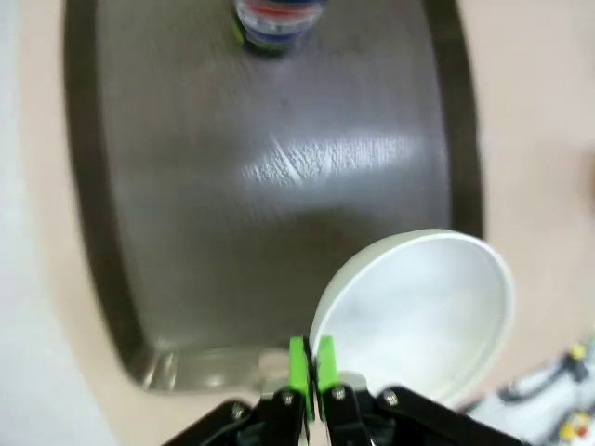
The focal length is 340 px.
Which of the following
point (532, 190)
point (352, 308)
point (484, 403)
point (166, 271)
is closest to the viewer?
point (352, 308)

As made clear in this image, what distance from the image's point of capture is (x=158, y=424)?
247 mm

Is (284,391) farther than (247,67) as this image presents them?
No

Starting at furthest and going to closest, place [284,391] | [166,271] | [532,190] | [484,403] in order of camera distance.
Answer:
1. [484,403]
2. [532,190]
3. [166,271]
4. [284,391]

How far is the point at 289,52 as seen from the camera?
20.4 cm

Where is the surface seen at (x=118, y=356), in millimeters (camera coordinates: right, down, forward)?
(-130, 96, 221)

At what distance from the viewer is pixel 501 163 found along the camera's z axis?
0.913 feet

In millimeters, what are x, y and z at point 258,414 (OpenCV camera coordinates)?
(-10, 60, 98)

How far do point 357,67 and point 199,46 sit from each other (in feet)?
0.36

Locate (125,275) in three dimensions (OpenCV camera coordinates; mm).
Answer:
(-113, 31, 210)

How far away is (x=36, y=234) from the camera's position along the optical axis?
0.621 feet

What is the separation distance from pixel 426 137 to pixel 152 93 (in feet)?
0.67

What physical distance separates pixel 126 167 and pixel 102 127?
32 millimetres

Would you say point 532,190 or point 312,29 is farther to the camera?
point 532,190

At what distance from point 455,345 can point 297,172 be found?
152 millimetres

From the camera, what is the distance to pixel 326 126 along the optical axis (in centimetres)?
22.1

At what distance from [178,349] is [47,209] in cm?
13.9

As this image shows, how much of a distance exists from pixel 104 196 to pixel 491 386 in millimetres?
476

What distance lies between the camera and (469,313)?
6.98 inches

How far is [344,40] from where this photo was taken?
209 mm

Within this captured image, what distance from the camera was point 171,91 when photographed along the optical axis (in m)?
0.19

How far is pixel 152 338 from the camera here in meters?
0.22

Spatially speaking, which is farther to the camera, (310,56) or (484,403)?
(484,403)
